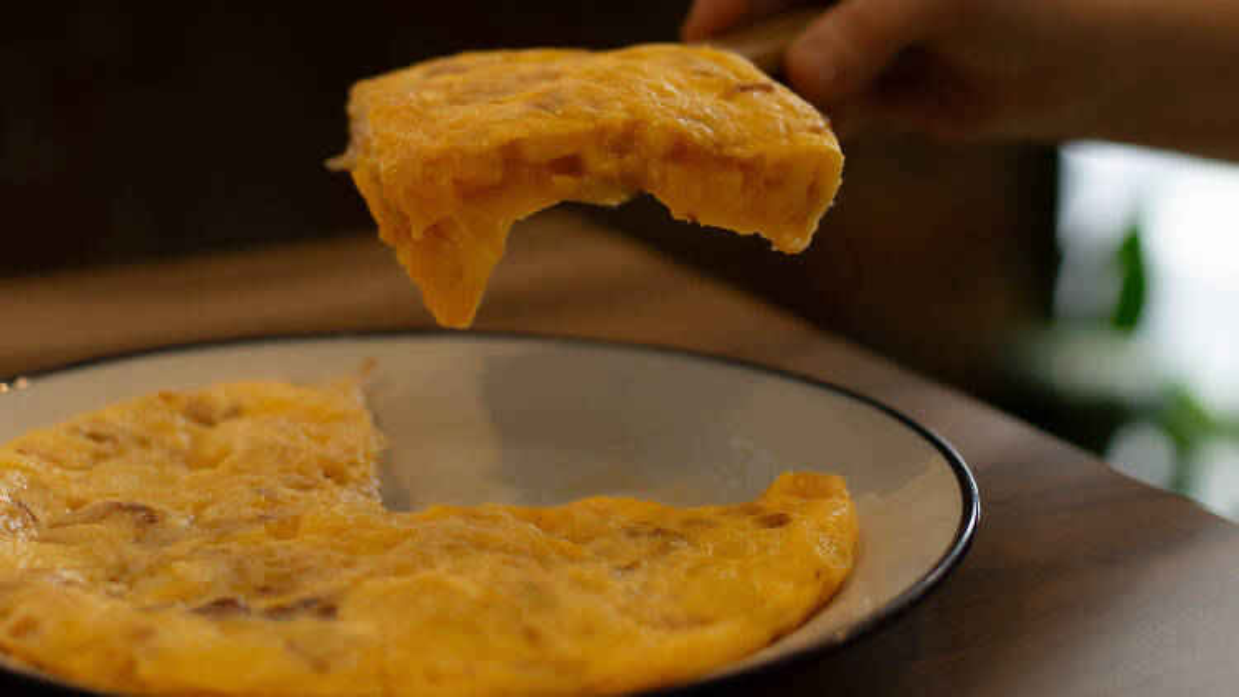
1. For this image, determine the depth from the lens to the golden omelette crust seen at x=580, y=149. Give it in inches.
13.9
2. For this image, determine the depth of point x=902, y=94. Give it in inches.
19.7
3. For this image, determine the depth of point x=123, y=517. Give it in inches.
13.8
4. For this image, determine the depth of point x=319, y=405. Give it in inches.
16.0
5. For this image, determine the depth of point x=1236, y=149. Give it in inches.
20.2
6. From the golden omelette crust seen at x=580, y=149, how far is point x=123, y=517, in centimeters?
11.5
